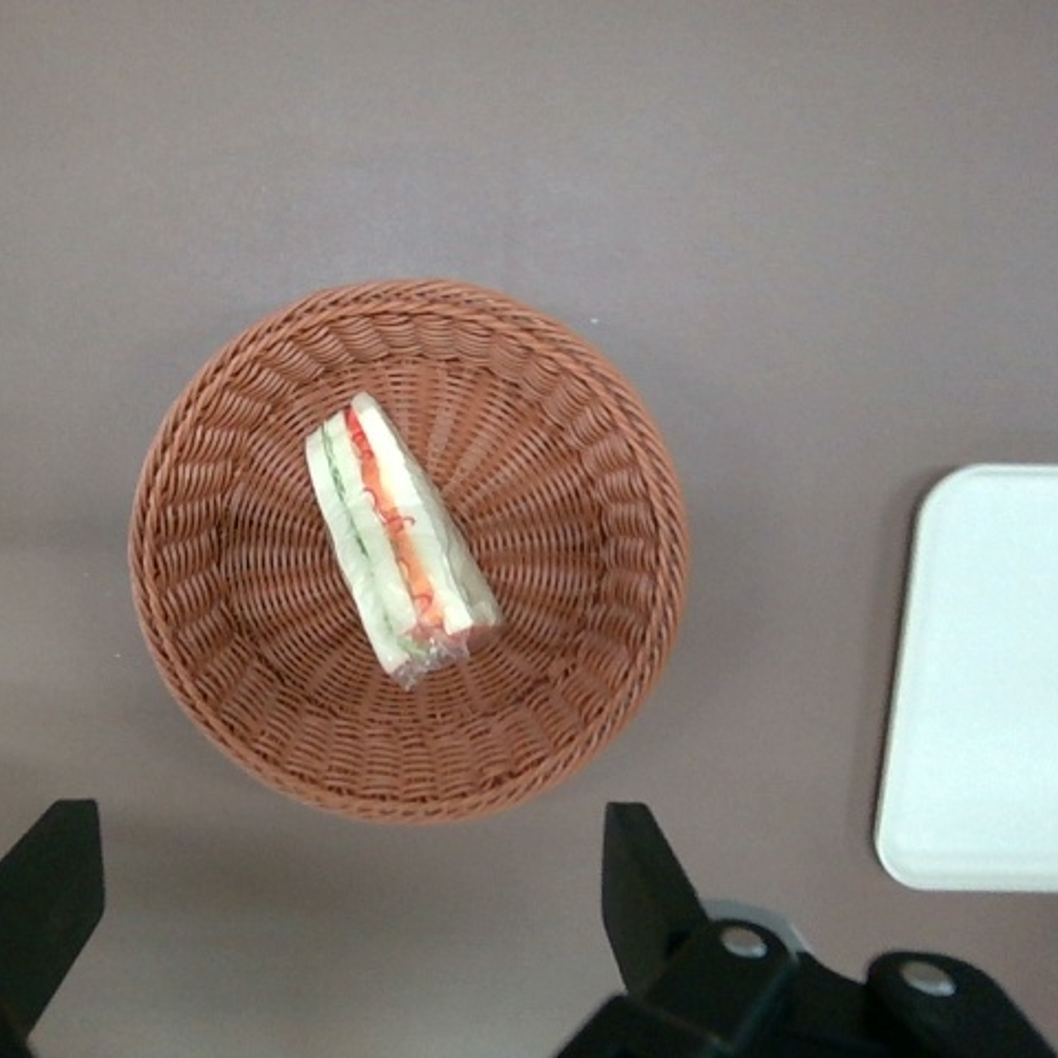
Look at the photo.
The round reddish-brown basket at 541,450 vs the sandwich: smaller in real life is the sandwich.
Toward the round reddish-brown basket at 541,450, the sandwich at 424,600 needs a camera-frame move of 6.5 cm right, 7.7 cm up and 9.4 cm forward.
